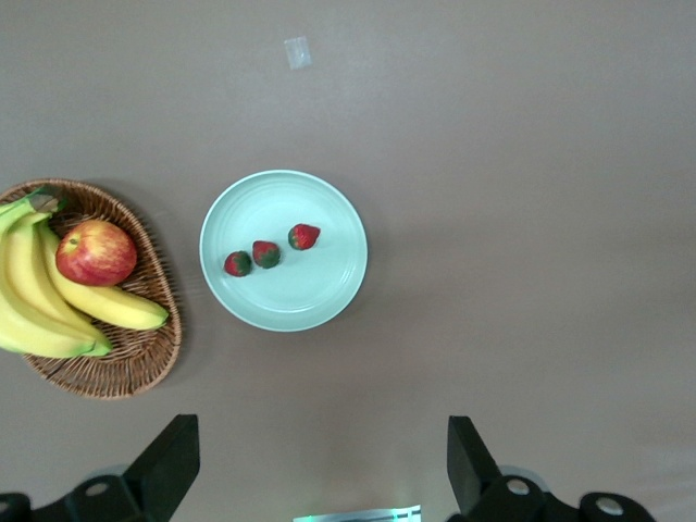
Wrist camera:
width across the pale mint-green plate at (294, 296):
19.7 centimetres.
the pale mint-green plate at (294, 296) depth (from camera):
53.2 centimetres.
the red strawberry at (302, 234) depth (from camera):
48.6 centimetres.
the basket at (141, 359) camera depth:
53.8 centimetres.
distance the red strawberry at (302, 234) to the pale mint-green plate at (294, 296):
8.9 centimetres.
